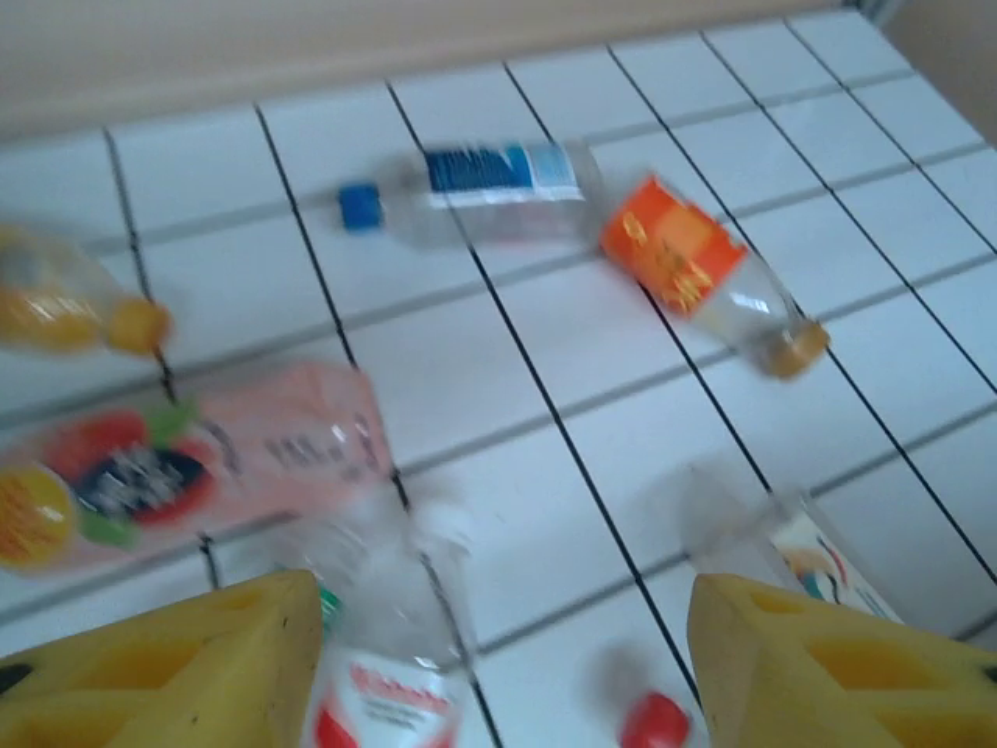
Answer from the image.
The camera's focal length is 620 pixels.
Input: After a 90-degree counterclockwise rotation of the image, is the blue-label bottle at (483,179) positioned below or above the orange-label bottle at (686,259)?
Output: Below
Input: If a laser pointer held at the orange-label bottle at (686,259) put its dot on the blue-label bottle at (483,179), in which direction across the image was it shining, left or right?
Output: Left
